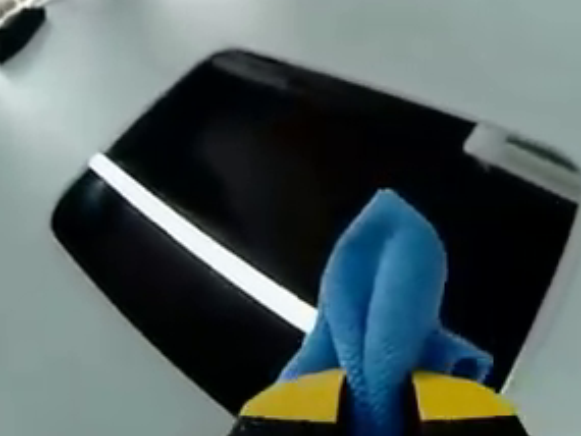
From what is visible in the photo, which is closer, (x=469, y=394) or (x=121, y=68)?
(x=469, y=394)

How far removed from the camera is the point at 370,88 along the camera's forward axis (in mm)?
207

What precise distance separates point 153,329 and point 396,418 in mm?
104

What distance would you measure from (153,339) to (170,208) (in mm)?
62

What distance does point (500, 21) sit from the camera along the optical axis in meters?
0.227

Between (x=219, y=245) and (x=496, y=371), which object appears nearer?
(x=496, y=371)

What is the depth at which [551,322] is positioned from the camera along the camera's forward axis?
12.5cm

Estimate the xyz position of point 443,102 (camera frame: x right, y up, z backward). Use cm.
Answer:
(7.4, 5.6, -19.6)

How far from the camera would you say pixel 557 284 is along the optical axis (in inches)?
5.11

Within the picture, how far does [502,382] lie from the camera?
117mm

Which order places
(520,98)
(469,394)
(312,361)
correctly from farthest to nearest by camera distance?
(520,98) > (312,361) > (469,394)

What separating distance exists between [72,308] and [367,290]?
0.468ft

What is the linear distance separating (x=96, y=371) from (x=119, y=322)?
0.024 m

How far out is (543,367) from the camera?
11.8 cm

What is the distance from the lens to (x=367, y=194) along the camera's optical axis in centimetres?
17.1

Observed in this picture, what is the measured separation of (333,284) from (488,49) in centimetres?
17.6

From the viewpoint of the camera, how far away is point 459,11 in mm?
242

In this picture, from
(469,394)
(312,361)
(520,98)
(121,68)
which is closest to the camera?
(469,394)

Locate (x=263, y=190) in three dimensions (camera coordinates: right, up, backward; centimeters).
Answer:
(-1.1, 1.2, -18.6)

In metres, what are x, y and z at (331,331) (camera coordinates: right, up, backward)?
(0.011, -0.031, -0.116)

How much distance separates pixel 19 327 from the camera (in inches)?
7.21

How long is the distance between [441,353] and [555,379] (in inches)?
2.04

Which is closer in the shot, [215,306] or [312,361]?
[312,361]
